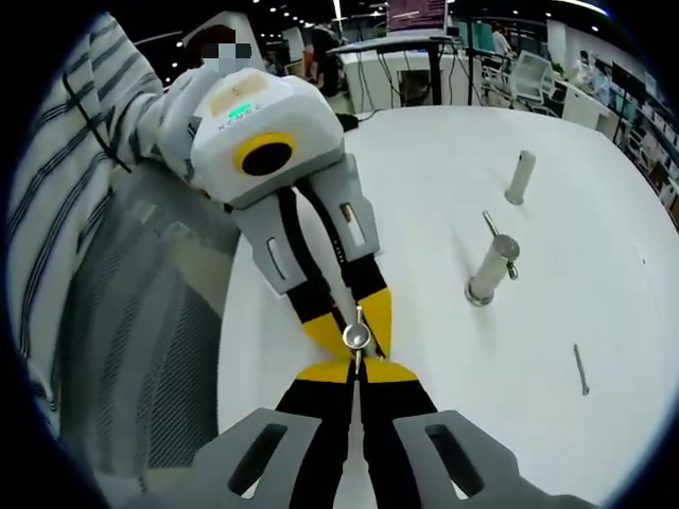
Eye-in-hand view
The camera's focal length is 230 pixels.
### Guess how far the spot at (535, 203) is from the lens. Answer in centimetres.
20.2 cm

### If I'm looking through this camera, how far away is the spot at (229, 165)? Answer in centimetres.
7.7 cm

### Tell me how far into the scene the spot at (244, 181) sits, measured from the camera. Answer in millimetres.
96 mm

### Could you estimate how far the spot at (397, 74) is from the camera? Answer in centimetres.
140.2 cm

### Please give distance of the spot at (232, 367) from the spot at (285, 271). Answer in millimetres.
119 mm

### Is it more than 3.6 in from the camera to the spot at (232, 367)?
yes

